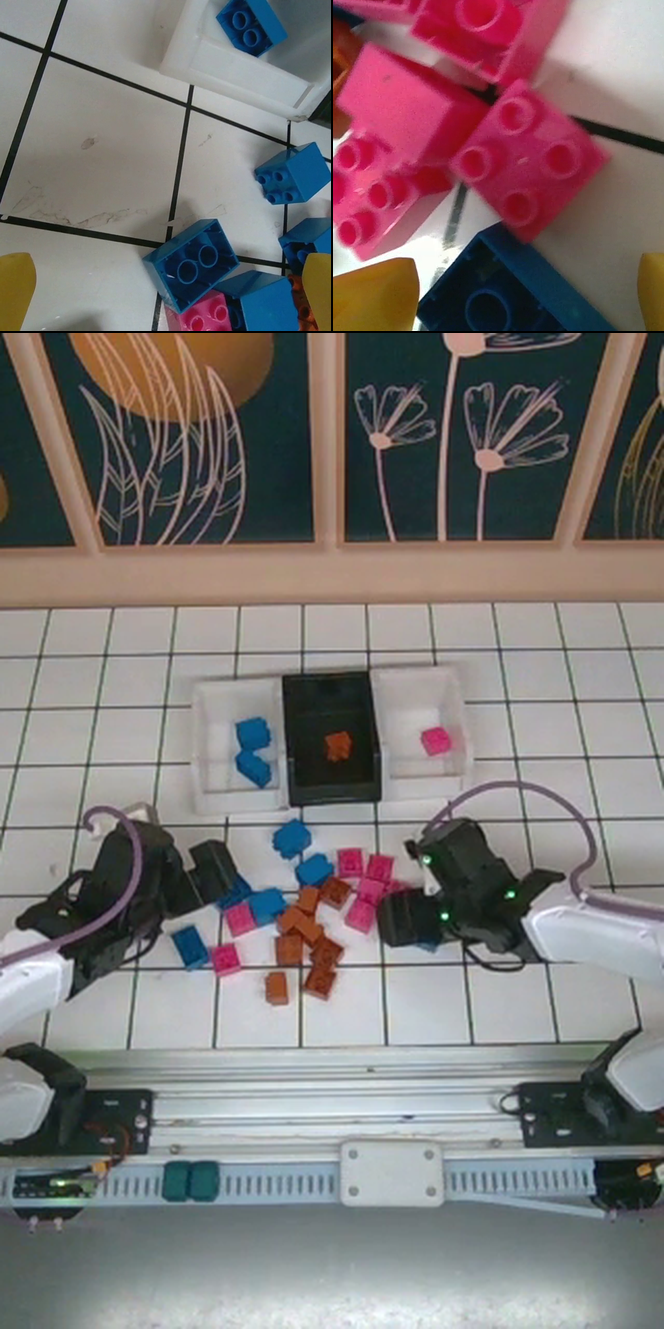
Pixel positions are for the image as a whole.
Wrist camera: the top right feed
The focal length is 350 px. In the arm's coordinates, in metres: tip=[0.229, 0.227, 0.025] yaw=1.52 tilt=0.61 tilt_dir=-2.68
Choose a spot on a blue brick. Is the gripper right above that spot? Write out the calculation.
Blue brick: at (501, 314)
Going straight down, the gripper lands at: (526, 274)
Offset right in the picture ≈ -0.008 m
Offset up in the picture ≈ -0.013 m
Picture right, in the arm's axes = (cos(yaw), sin(yaw)) = (cos(1.52), sin(1.52)) = (0.051, 0.999)
Picture up, in the arm's axes = (-sin(yaw), cos(yaw)) = (-0.999, 0.051)
Move = offset right × picture right + offset up × picture up = -0.008 × (0.051, 0.999) + (-0.013) × (-0.999, 0.051) = (0.013, -0.009) m
Goal = tip + move = (0.229, 0.227) + (0.013, -0.009) = (0.242, 0.218) m
Distance to move = √(0.013² + (-0.009)²) = 0.016 m
Lined up (within 0.02 m)? 0.016 < 0.02, so yes
